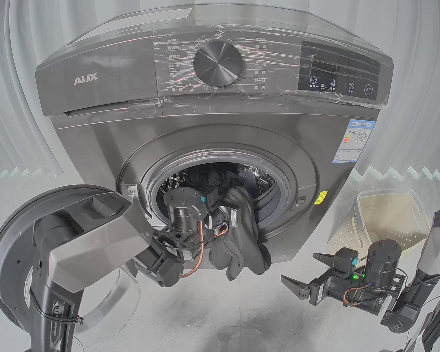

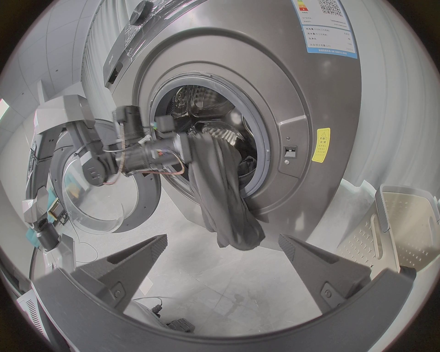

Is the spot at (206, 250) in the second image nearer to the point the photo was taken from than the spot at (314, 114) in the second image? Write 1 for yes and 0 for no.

0

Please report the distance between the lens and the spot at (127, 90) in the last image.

Somewhere near 22.7 cm.

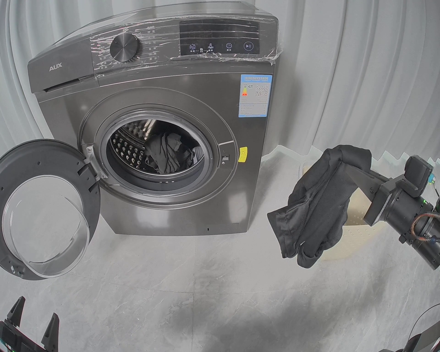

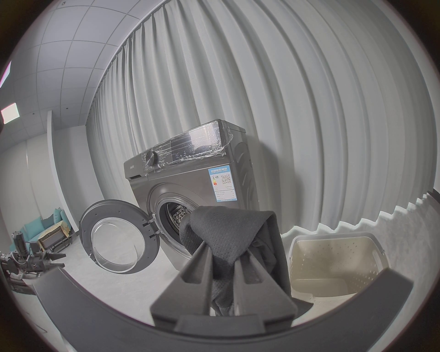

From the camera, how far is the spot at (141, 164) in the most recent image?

Somewhere near 46.5 cm.

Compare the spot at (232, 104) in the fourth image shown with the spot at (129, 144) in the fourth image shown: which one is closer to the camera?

Going with the spot at (232, 104) in the fourth image shown.

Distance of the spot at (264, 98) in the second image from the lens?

The camera is 14.5 cm from the spot at (264, 98) in the second image.

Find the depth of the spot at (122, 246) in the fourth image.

About 46.3 cm from the camera.

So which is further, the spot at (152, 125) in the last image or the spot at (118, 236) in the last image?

the spot at (152, 125) in the last image

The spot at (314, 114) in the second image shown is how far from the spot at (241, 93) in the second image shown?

Looks like 10.5 cm.

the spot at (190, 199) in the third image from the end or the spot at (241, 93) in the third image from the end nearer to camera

The spot at (241, 93) in the third image from the end, it seems.

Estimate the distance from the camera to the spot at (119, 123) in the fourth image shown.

129.4 cm, roughly.

